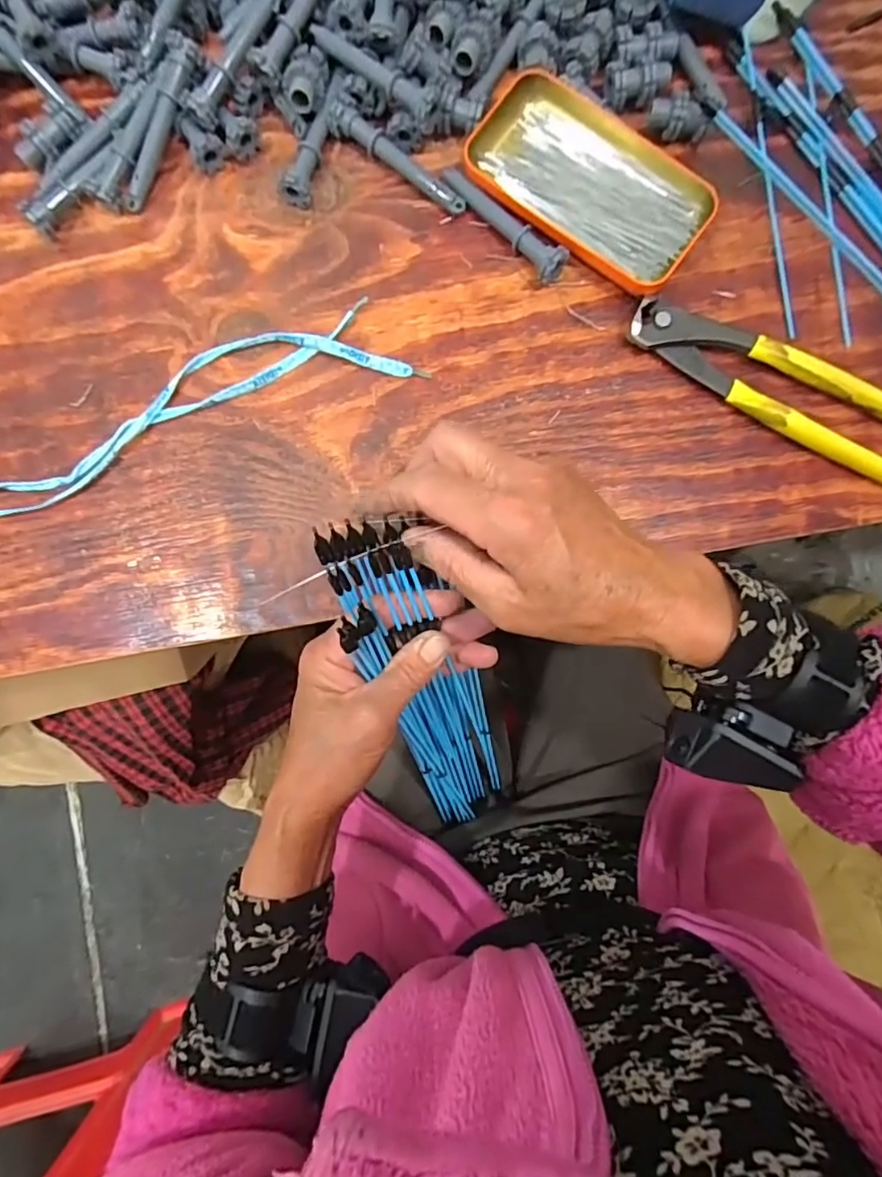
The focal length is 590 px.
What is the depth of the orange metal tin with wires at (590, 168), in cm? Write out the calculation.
Endpoints: (488, 111), (689, 252)
Physical size: about 14.8 cm
Apparent size = sqrt((689 - 488)^2 + (252 - 111)^2) = 246 px
Distance = focal length * physical size / apparent size = 590 * 14.8 / 246 = 35.5 cm
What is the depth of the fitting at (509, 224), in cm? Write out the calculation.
Endpoints: (449, 167), (559, 275)
Physical size: about 9.2 cm
Apparent size = sqrt((559 - 449)^2 + (275 - 167)^2) = 154 px
Distance = focal length * physical size / apparent size = 590 * 9.2 / 154 = 35.2 cm
